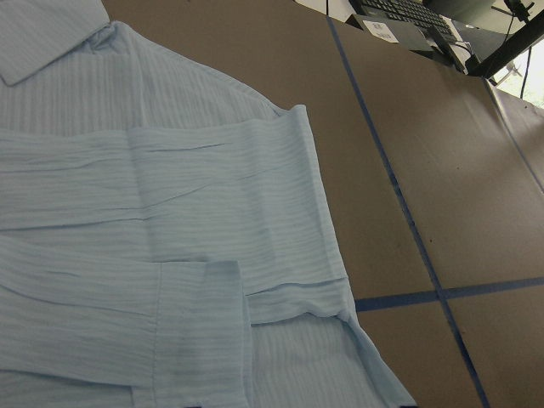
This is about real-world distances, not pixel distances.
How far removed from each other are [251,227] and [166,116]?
110 mm

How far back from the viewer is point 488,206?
1.749ft

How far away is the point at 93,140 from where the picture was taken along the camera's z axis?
0.264m

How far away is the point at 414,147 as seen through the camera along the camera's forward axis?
50.2cm

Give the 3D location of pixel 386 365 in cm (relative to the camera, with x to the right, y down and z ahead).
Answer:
(8.2, 11.5, 28.5)

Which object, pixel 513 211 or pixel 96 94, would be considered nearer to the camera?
pixel 96 94

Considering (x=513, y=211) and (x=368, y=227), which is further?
(x=513, y=211)

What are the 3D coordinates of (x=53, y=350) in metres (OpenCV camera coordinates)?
(-0.107, 0.071, 0.193)

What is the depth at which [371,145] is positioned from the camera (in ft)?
1.477

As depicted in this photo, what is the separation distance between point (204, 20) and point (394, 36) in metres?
0.478

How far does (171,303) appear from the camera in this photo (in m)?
0.235

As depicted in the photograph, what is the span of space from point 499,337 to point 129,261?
1.214ft

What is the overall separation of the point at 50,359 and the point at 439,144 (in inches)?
20.28

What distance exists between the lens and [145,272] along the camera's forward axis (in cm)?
23.7

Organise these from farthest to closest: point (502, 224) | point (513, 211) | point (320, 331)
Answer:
point (513, 211), point (502, 224), point (320, 331)

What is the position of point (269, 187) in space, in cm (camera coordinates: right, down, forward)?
(-0.3, -1.6, 32.6)

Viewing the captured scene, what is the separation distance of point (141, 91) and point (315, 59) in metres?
0.248

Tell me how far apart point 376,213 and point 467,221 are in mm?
160

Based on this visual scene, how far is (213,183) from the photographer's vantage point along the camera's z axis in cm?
30.0

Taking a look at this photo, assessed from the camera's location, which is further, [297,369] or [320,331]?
[320,331]

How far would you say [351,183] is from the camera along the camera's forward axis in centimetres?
39.6

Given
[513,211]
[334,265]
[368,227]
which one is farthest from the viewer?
[513,211]

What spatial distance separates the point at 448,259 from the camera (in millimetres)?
421
